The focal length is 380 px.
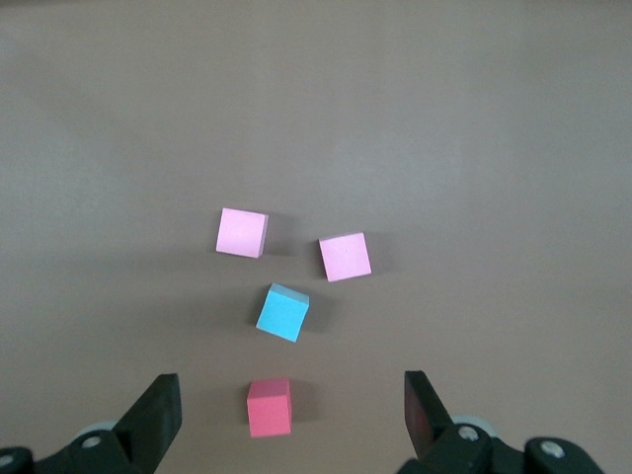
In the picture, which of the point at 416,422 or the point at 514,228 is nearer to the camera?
the point at 416,422

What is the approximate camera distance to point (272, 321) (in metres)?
0.547

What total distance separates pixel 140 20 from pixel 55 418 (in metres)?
0.643

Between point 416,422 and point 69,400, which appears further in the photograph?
point 69,400

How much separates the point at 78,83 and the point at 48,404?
1.681 feet

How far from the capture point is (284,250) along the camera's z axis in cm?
59.7

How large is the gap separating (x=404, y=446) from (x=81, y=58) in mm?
792

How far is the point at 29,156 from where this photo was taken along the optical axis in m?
0.584

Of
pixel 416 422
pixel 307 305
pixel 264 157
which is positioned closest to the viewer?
pixel 416 422

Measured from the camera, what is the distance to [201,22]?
0.569 meters

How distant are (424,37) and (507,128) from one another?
0.615ft

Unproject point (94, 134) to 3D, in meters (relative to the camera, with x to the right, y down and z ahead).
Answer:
(-0.344, -0.160, 0.582)

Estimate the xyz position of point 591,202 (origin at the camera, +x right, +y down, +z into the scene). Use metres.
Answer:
(0.424, -0.055, 0.588)

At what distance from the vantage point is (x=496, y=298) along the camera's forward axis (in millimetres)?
601

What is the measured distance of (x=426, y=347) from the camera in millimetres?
607

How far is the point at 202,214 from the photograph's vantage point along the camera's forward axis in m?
0.592

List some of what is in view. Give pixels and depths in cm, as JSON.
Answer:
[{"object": "light blue block", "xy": [282, 312], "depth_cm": 54.6}, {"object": "red block", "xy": [268, 407], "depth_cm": 54.9}]

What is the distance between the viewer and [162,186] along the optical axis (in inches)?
23.18
